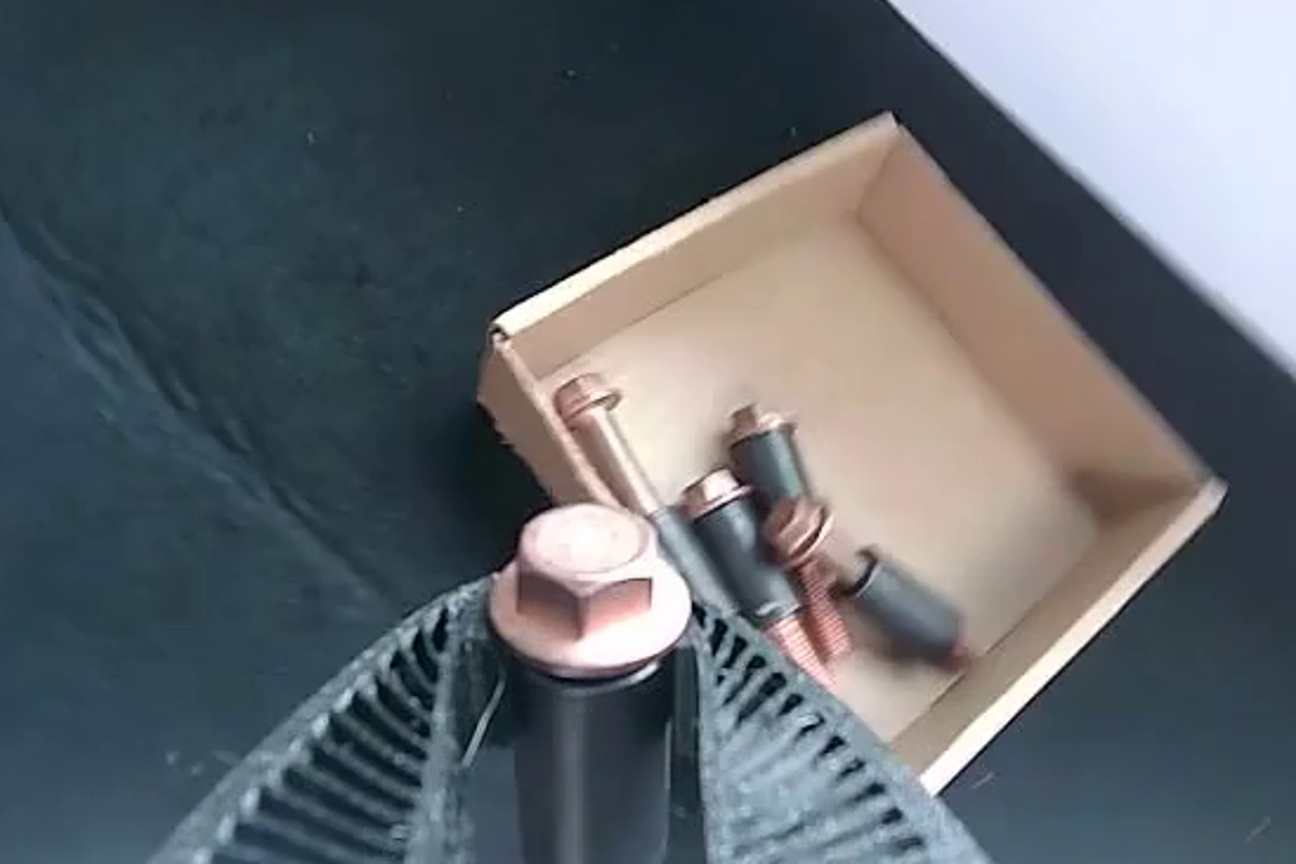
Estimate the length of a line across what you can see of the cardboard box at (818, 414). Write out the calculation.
Real size ≈ 16.0 cm
Opposite edges: (655, 231), (1051, 675)
Size in the image = √((1051 − 655)² + (675 − 231)²) = 595 px
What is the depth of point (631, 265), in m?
0.296
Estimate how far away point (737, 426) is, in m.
0.321
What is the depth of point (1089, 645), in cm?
34.5
